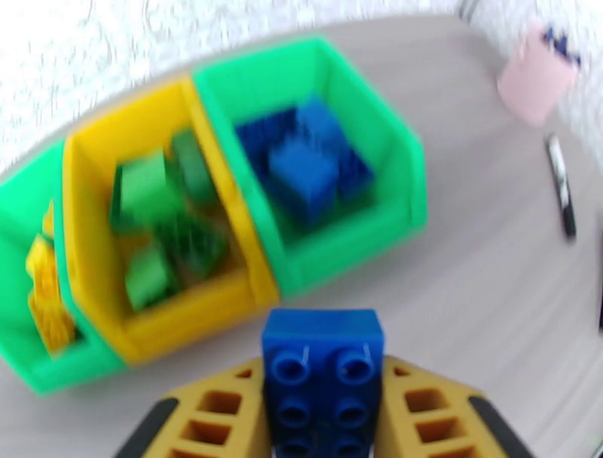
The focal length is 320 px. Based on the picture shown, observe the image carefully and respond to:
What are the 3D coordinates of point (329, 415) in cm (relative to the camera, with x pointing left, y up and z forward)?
(-0.4, -5.4, 7.3)

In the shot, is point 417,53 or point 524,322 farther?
point 417,53

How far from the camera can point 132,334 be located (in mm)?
164

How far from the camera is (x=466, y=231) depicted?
0.862 feet

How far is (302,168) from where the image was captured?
20.8cm

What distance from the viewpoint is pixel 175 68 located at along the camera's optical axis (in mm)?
345

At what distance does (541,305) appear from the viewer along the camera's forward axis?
23.6cm

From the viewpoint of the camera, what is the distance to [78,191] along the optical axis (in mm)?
177

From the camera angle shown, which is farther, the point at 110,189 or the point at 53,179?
the point at 110,189

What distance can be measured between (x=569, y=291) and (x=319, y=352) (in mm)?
324

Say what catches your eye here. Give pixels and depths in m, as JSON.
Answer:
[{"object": "blue brick", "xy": [322, 369], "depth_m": 0.072}]

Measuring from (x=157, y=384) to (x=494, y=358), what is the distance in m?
0.28

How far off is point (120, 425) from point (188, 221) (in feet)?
0.61

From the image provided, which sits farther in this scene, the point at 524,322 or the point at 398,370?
the point at 524,322

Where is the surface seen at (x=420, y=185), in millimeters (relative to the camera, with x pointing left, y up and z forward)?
(-74, 24, 211)

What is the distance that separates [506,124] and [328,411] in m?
0.39

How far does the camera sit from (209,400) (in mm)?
65

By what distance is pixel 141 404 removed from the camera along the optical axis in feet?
0.59
